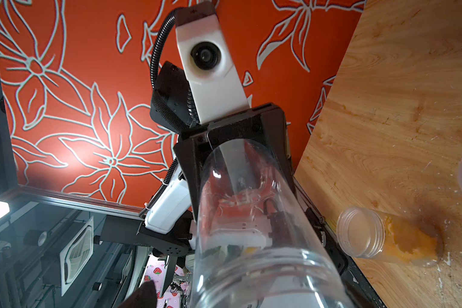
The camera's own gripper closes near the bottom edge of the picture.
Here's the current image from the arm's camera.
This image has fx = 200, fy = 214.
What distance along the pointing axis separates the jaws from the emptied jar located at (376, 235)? 13.5 cm
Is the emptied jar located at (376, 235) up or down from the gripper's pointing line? down
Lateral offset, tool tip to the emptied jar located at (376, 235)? 16.3 cm to the right
